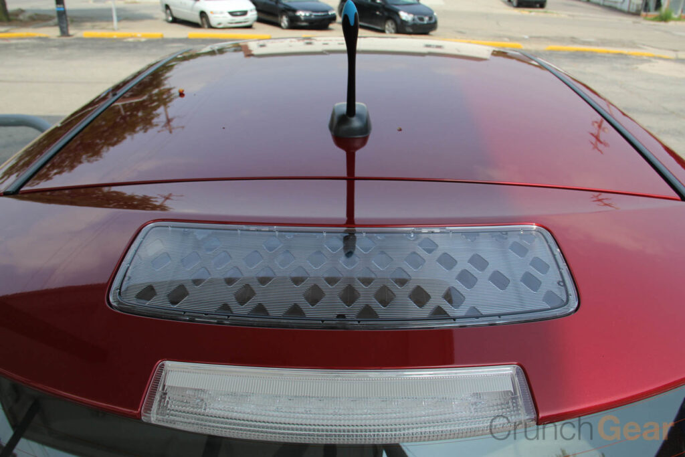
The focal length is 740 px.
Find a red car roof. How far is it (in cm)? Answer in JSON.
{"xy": [402, 106], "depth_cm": 120.1}
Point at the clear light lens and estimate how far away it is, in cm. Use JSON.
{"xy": [343, 278], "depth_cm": 106.1}
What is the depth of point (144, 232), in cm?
108.3
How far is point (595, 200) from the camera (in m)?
1.102
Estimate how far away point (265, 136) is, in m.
1.158
